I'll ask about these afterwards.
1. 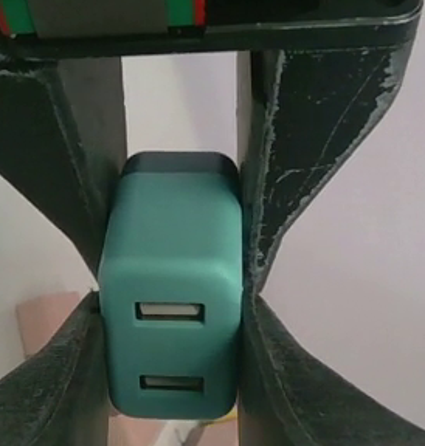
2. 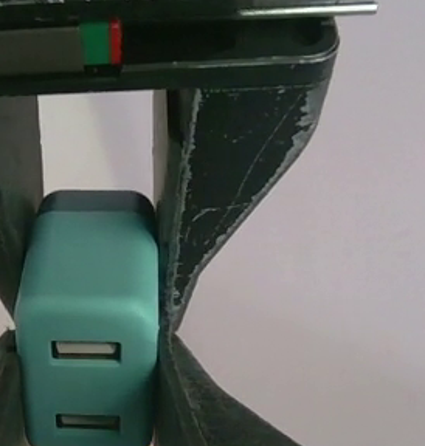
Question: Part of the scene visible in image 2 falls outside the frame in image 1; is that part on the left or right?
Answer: Right.

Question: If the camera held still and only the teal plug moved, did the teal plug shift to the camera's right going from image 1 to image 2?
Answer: No.

